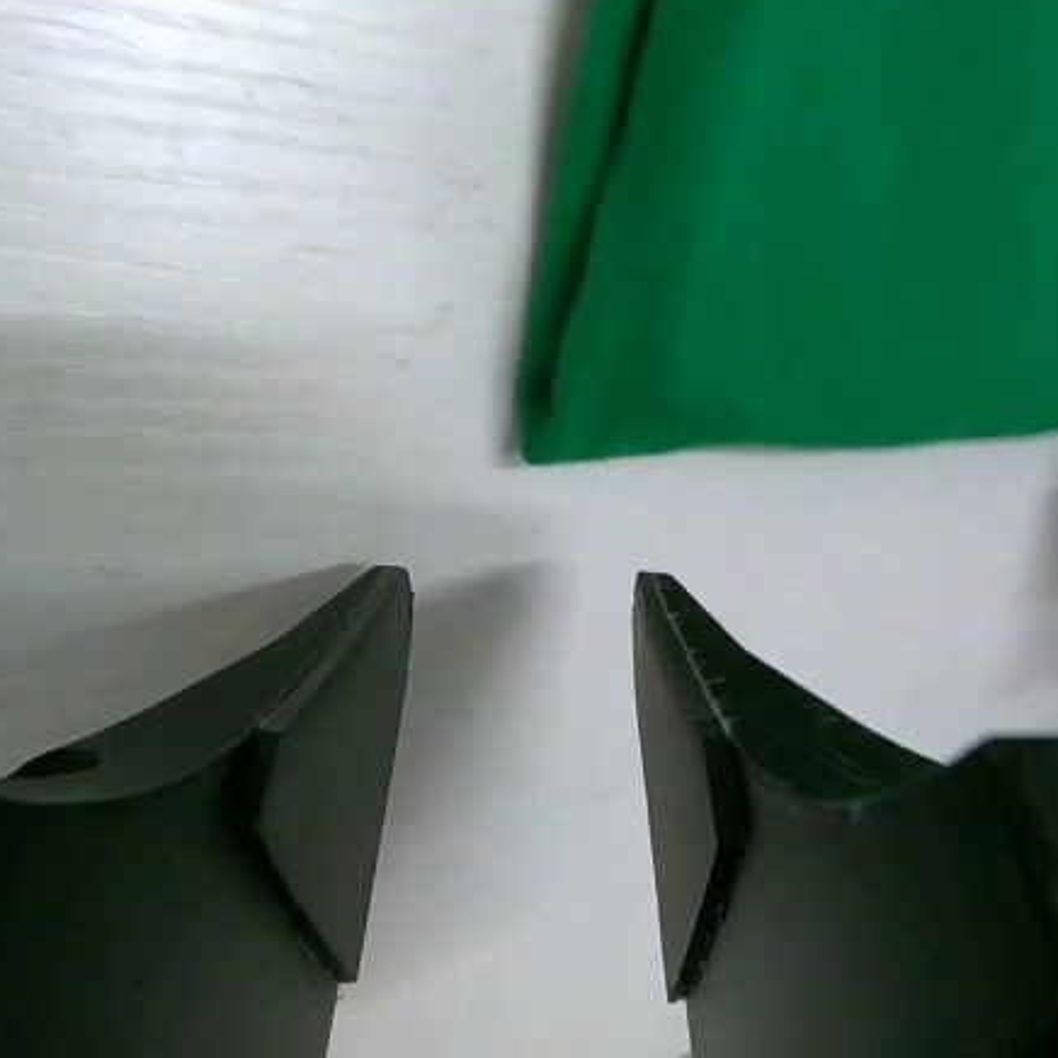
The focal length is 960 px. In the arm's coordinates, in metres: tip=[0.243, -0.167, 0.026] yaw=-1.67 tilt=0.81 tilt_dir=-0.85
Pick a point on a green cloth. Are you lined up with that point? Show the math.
Green cloth: at (928, 166)
Going straight down, the gripper lands at: (471, 560)
Error right in the image ≈ 0.100 m
Error up in the image ≈ 0.063 m
Image right, in the arm's axes = (cos(yaw), sin(yaw)) = (cos(-1.67), sin(-1.67)) = (-0.099, -0.995)
Image up, in the arm's axes = (-sin(yaw), cos(yaw)) = (0.995, -0.099)
Move = error right × image right + error up × image up = 0.100 × (-0.099, -0.995) + 0.063 × (0.995, -0.099) = (0.053, -0.106) m
New position = tip + move = (0.243, -0.167) + (0.053, -0.106) = (0.296, -0.273) m
Distance to move = √(0.053² + (-0.106)²) = 0.119 m
Lined up (within 0.02 m)? 0.119 ≥ 0.02, so no
